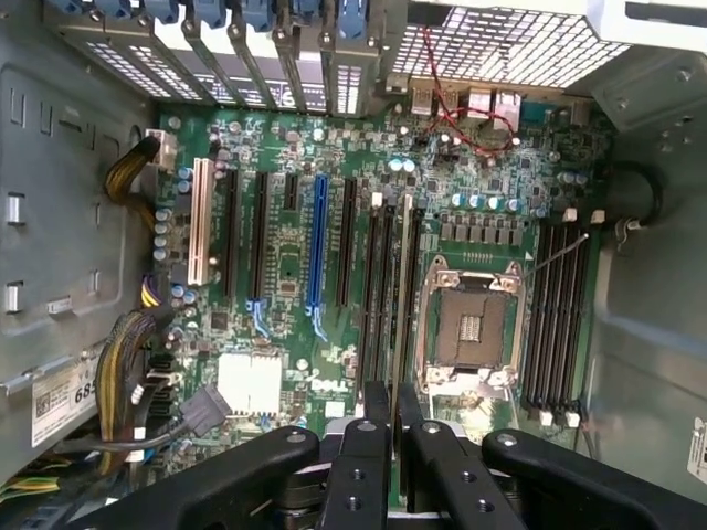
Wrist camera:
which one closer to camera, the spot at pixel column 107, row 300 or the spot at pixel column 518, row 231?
I'd say the spot at pixel column 107, row 300.
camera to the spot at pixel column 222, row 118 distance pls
29.9 cm or so.
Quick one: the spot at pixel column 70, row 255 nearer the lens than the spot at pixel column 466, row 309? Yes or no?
yes
